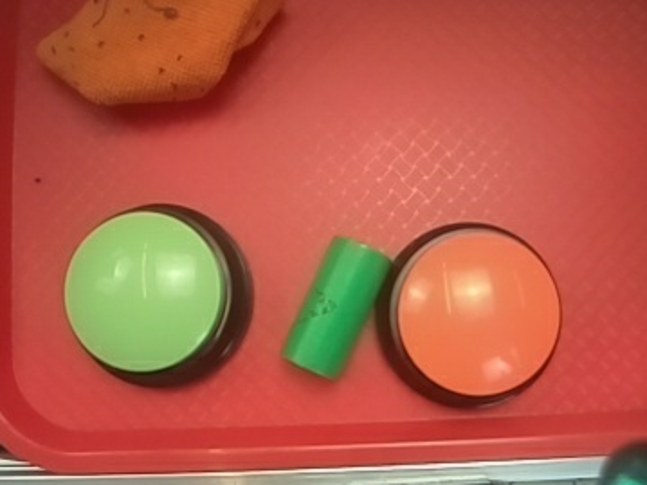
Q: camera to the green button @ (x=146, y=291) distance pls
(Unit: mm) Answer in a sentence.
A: The depth of the green button @ (x=146, y=291) is 253 millimetres.
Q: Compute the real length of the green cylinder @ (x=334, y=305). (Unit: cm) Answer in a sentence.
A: The actual length of the green cylinder @ (x=334, y=305) is close to 6.0 centimetres.
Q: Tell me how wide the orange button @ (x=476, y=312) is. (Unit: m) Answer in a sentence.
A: The estimated width of the orange button @ (x=476, y=312) is 0.073 metres.
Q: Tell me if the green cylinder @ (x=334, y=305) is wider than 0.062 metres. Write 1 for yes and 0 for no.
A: 0
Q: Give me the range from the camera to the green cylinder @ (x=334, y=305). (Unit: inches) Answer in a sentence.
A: The depth of the green cylinder @ (x=334, y=305) is 10.3 inches.
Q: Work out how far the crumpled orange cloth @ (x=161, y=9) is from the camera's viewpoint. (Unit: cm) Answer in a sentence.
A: From the viewpoint of this photo, the crumpled orange cloth @ (x=161, y=9) is 25.9 centimetres away.
